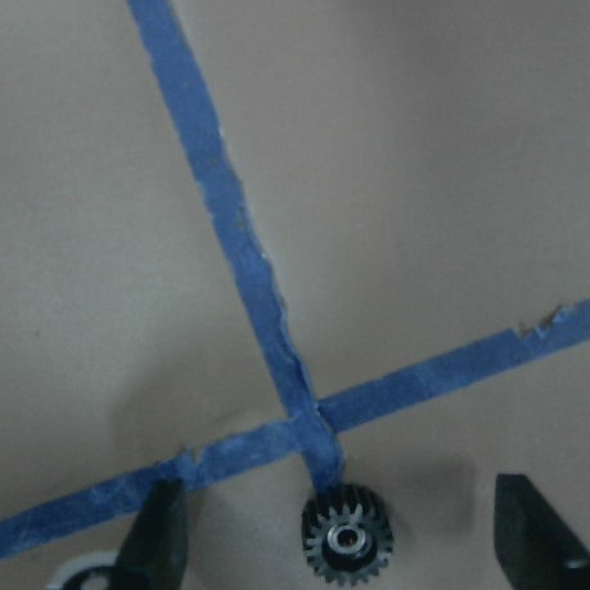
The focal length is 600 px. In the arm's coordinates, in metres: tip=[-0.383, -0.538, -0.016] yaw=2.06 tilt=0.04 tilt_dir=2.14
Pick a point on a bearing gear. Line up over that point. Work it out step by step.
Bearing gear: at (346, 528)
Spot straight below the gripper: (337, 497)
Gap right in the picture ≈ 0.001 m
Gap up in the picture ≈ 0.000 m
Picture right, in the arm's axes = (cos(yaw), sin(yaw)) = (cos(2.06), sin(2.06)) = (-0.470, 0.883)
Picture up, in the arm's axes = (-sin(yaw), cos(yaw)) = (-0.883, -0.470)
Move = gap right × picture right + gap up × picture up = 0.001 × (-0.470, 0.883) + 0.000 × (-0.883, -0.470) = (0.000, 0.001) m
Goal = tip + move = (-0.383, -0.538) + (0.000, 0.001) = (-0.383, -0.537) m
Distance to move = √(0.000² + 0.001²) = 0.001 m
Lined up already (within 0.02 m)? 0.001 < 0.02, so yes
